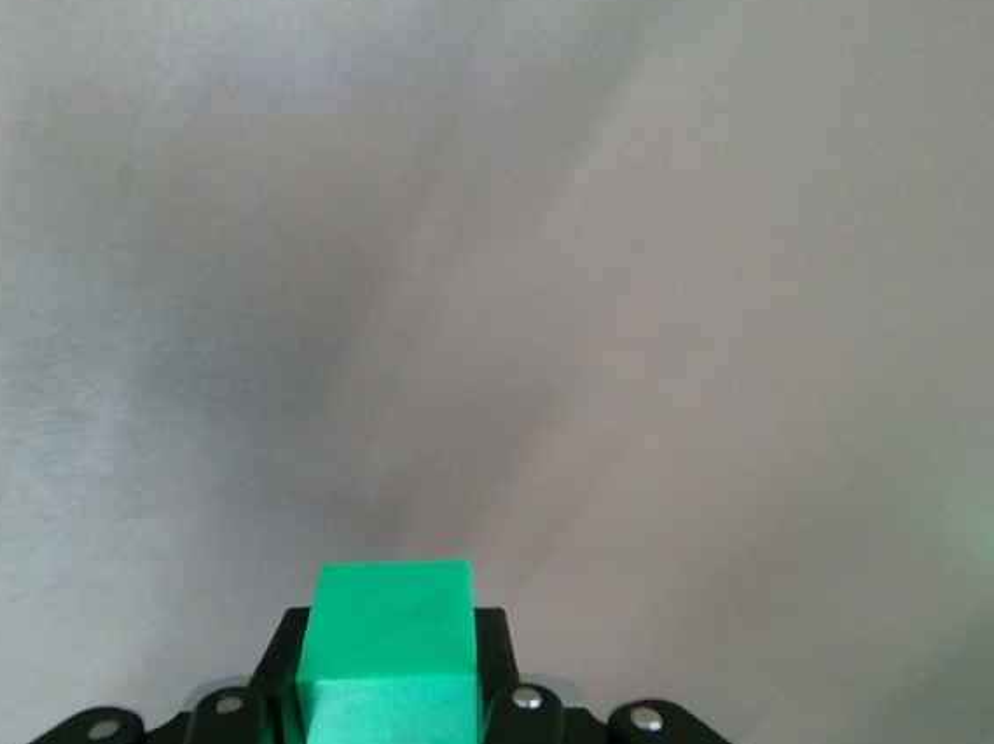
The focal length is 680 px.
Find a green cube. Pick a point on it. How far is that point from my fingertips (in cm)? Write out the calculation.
Where the fingertips would meet: at (394, 641), depth ≈ 16.4 cm
Green cube: at (386, 680), depth ≈ 12.3 cm
Ahead = object depth - fingertip depth = 12.3 - 16.4 = -4.1 cm
Right of the fingertips ≈ 0.1 cm
Down from the fingertips ≈ -0.8 cm
Straight-line distance = √(ahead² + right² + down²) = √((-4.1)² + 0.1² + (-0.8)²) = 4.2 cm
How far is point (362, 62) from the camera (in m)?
0.214
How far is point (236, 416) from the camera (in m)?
0.269
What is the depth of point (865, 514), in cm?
38.1
